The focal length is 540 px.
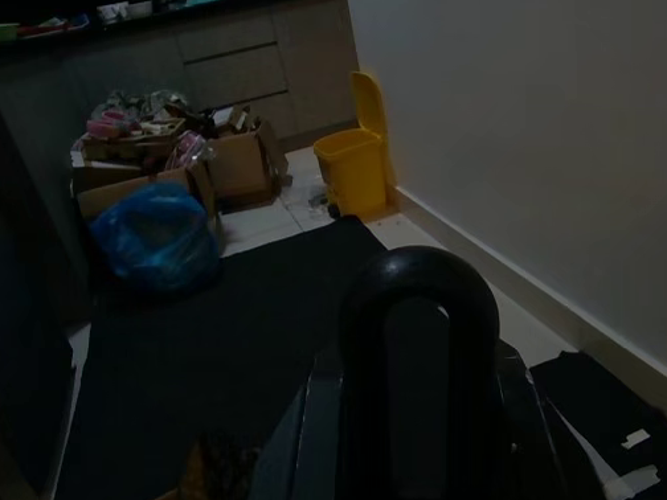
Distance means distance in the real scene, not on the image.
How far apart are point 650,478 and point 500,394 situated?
89.0cm

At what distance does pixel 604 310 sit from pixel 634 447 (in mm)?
241

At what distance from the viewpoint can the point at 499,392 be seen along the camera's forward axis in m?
0.079

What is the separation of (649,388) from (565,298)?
23.4cm

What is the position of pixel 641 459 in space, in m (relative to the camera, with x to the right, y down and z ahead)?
(0.476, 0.325, 0.806)

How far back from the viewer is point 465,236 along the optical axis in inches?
54.76

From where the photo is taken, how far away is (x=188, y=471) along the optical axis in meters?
0.732

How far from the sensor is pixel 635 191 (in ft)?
2.581

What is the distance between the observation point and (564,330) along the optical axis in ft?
3.542

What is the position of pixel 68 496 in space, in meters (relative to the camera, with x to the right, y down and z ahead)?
(-0.483, 0.451, 1.003)

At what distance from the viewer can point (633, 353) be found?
901mm

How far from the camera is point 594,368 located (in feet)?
3.250

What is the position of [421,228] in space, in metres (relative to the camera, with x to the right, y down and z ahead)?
(0.273, -0.068, 1.647)

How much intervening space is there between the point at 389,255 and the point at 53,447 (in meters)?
1.222

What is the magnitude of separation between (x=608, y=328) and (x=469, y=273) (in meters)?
1.018

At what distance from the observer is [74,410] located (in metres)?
1.211

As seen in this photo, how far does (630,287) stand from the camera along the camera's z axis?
871 millimetres
